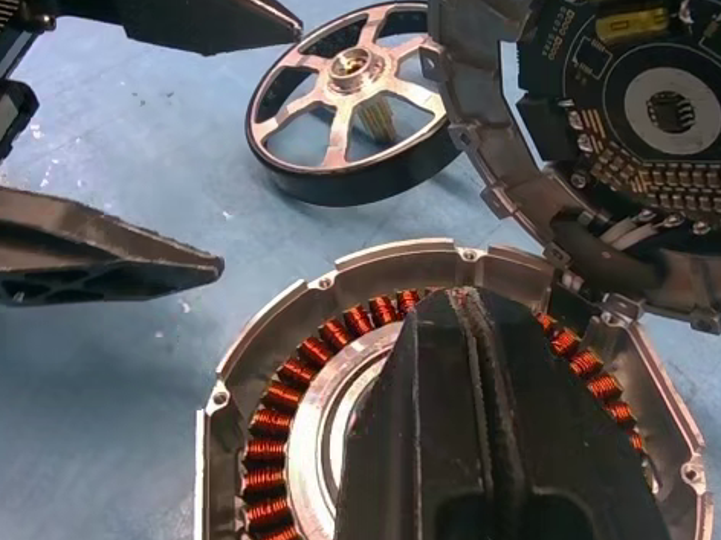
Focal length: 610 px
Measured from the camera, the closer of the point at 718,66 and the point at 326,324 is the point at 718,66.
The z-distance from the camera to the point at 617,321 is 12.8 cm.
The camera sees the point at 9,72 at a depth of 15.5 cm.
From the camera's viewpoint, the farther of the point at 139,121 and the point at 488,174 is the point at 139,121.
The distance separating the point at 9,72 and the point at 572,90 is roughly 13.9 cm.
